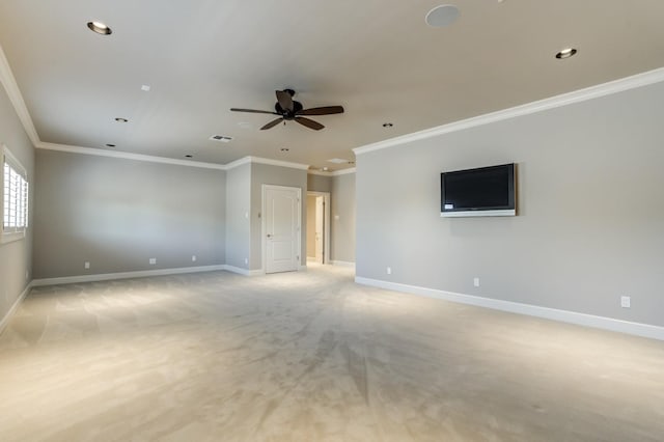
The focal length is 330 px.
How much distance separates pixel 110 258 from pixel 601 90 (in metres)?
9.05

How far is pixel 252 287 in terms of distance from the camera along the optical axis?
6328 mm

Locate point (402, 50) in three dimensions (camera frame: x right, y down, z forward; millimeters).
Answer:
(656, -1599, 3068)

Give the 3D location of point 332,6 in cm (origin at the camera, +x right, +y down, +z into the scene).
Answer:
(0, -162, 248)

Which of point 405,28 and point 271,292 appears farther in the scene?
point 271,292

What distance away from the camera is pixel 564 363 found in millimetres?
2947

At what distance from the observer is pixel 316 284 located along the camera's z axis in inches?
264

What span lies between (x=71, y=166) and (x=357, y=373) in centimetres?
738

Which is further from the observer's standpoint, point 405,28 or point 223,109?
point 223,109

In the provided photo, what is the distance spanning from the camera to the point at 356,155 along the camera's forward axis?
694 centimetres

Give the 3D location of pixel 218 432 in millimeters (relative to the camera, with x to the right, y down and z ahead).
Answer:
(-673, 1251, 1940)

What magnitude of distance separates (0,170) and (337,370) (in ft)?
13.6

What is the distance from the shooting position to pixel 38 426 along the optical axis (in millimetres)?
1991

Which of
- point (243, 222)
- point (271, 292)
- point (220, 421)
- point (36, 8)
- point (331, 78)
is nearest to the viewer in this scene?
point (220, 421)

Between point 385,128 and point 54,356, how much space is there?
5.09 metres

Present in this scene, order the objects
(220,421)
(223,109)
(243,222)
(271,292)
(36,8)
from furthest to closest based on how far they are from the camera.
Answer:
(243,222), (271,292), (223,109), (36,8), (220,421)

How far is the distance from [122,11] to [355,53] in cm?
193

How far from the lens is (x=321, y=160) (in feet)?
26.5

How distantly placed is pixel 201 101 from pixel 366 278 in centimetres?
440

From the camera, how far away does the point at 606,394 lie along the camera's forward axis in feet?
7.89

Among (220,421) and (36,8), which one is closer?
(220,421)

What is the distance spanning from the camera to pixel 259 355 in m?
3.10

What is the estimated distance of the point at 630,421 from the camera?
208 centimetres
